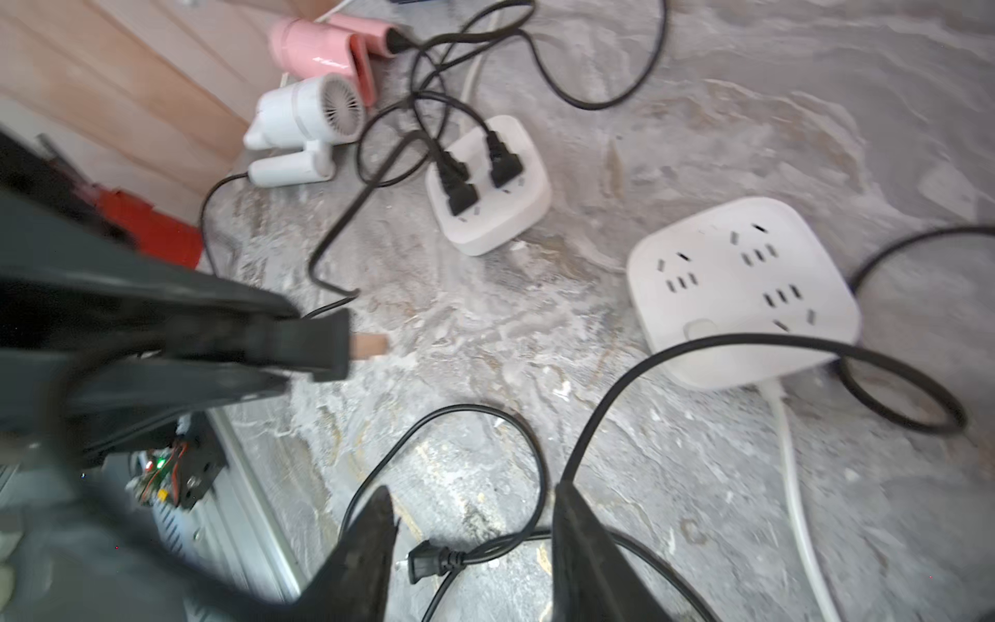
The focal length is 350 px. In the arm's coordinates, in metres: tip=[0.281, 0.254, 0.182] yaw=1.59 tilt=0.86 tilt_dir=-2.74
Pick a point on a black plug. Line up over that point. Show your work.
Black plug: pixel (433, 560)
Where the gripper would land: (575, 459)
Gap right in the image ≈ -0.099 m
Gap up in the image ≈ -0.065 m
Image right, in the arm's axes = (cos(yaw), sin(yaw)) = (cos(1.59), sin(1.59)) = (-0.019, 1.000)
Image up, in the arm's axes = (-sin(yaw), cos(yaw)) = (-1.000, -0.019)
Move = gap right × image right + gap up × image up = -0.099 × (-0.019, 1.000) + (-0.065) × (-1.000, -0.019) = (0.067, -0.098) m
Goal = tip + move = (0.281, 0.254) + (0.067, -0.098) = (0.348, 0.156) m
Length of the move = √(0.067² + (-0.098)²) = 0.119 m
Lined up before the move (within 0.02 m)? 0.119 ≥ 0.02, so no
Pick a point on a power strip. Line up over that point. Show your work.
Power strip: pixel (509, 208)
Where the gripper would land: (575, 459)
Gap right in the image ≈ -0.032 m
Gap up in the image ≈ 0.173 m
Image right, in the arm's axes = (cos(yaw), sin(yaw)) = (cos(1.59), sin(1.59)) = (-0.019, 1.000)
Image up, in the arm's axes = (-sin(yaw), cos(yaw)) = (-1.000, -0.019)
Move = gap right × image right + gap up × image up = -0.032 × (-0.019, 1.000) + 0.173 × (-1.000, -0.019) = (-0.172, -0.035) m
Goal = tip + move = (0.281, 0.254) + (-0.172, -0.035) = (0.109, 0.219) m
Length of the move = √((-0.172)² + (-0.035)²) = 0.176 m
Lined up before the move (within 0.02 m)? 0.176 ≥ 0.02, so no
